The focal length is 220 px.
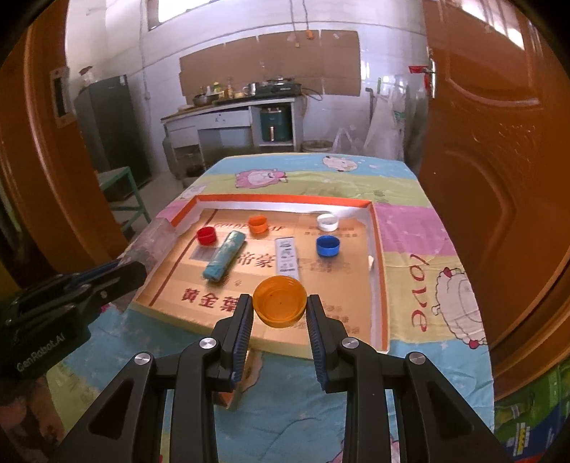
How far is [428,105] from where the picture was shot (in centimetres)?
71.6

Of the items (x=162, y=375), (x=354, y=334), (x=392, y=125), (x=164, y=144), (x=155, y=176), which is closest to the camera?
(x=162, y=375)

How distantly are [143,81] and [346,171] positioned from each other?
9.291 feet

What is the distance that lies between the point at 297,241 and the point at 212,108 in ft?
5.36

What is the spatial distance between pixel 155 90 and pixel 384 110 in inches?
95.54

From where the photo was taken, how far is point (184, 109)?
1619 mm

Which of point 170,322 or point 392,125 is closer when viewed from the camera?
point 170,322

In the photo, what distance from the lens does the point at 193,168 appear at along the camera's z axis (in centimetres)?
197.4

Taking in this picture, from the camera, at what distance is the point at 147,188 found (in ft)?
7.27

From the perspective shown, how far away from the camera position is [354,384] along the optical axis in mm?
56

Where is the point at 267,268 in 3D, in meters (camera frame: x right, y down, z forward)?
(-0.021, 0.044, 0.261)

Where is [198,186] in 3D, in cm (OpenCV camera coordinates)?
(-20.2, -10.8, 48.9)

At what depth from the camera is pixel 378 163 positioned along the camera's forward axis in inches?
20.66

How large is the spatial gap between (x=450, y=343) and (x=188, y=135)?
2.07m

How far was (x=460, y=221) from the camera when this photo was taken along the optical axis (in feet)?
1.84

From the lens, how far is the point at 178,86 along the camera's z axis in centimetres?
185.1

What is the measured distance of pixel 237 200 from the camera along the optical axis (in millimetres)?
364

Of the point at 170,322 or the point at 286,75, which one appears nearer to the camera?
the point at 170,322

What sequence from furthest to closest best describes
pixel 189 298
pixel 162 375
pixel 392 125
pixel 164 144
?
1. pixel 164 144
2. pixel 392 125
3. pixel 189 298
4. pixel 162 375

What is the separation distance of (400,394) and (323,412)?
11.3 centimetres

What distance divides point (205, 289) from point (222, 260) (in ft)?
0.14

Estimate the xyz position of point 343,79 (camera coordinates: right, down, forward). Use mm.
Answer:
(515, -1352, 1582)

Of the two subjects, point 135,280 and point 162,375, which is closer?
point 162,375
